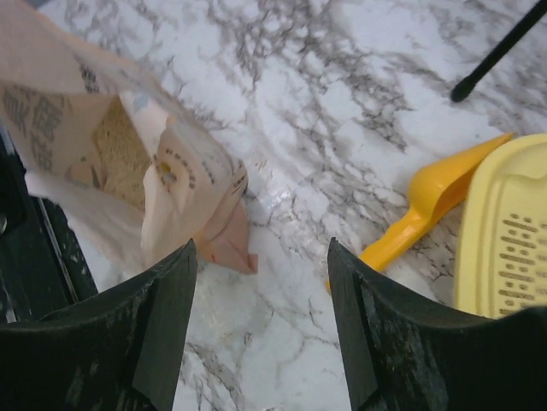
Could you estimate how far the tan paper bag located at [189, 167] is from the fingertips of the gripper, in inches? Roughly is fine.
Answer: 4 inches.
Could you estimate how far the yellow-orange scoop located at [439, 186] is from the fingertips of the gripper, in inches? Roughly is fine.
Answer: 9 inches.
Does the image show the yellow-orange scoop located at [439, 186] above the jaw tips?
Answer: Yes.
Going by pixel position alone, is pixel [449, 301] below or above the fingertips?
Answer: Below.
